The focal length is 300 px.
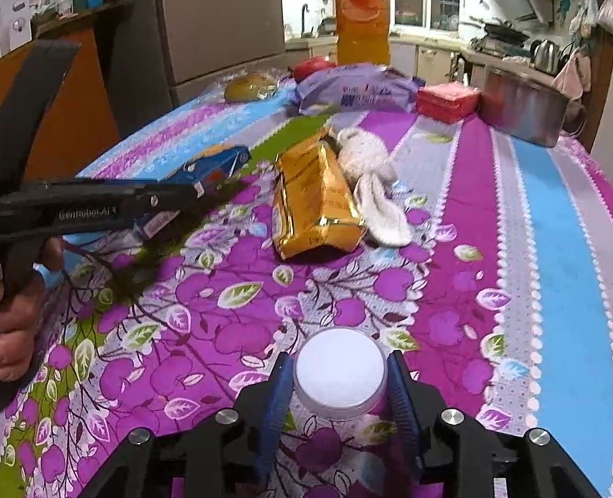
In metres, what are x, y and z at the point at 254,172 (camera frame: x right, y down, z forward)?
(-0.049, -0.071, 0.271)

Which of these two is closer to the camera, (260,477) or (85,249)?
(260,477)

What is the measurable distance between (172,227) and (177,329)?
10.0 cm

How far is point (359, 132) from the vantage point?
0.215 m

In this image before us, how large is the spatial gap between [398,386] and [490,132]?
391mm

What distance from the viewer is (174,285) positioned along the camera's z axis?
0.576 ft

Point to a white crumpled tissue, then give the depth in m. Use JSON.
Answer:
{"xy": [374, 183], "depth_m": 0.198}

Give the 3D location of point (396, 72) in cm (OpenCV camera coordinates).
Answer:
(11.8, -25.4, 36.1)

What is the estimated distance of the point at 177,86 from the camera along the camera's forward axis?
0.705 metres

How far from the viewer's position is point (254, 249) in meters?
0.192

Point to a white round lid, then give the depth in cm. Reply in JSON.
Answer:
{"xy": [338, 372], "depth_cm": 11.0}

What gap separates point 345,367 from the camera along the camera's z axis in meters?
0.111

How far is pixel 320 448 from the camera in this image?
0.100 meters

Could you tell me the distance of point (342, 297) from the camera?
0.157 meters

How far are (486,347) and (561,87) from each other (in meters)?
1.375

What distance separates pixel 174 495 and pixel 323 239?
0.478ft

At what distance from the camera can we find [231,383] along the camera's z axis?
125 millimetres

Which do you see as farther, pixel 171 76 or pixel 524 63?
pixel 524 63

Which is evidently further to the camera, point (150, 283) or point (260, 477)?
point (150, 283)
